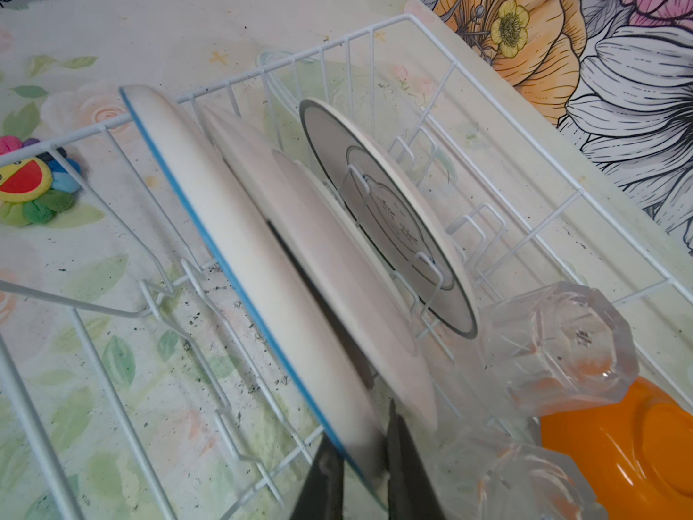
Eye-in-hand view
(1) To get to the orange bowl near (639, 448) in this view, which way must the many-coloured plush toy near (20, 194) slide, left or right? Format: JSON
Solution: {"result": "right"}
(2) Direction in the image for moving the many-coloured plush toy near (20, 194) to the orange bowl near (639, 448)? Answer up or down. Format: JSON
Solution: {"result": "down"}
